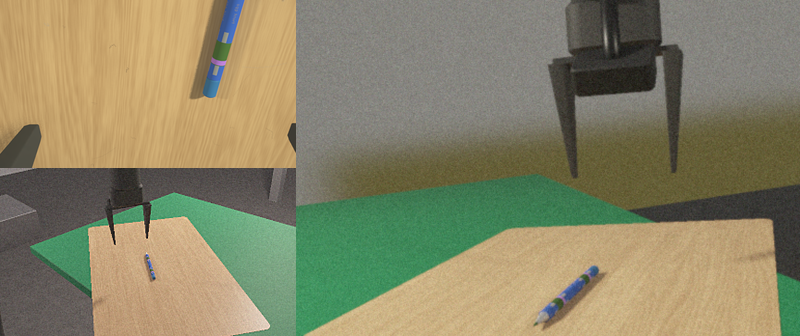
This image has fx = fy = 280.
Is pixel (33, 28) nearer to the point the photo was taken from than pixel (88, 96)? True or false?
true
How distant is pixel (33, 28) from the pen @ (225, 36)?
12.5 centimeters
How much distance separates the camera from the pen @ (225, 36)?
18.4 centimeters
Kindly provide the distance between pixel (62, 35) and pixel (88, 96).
5.0 centimeters
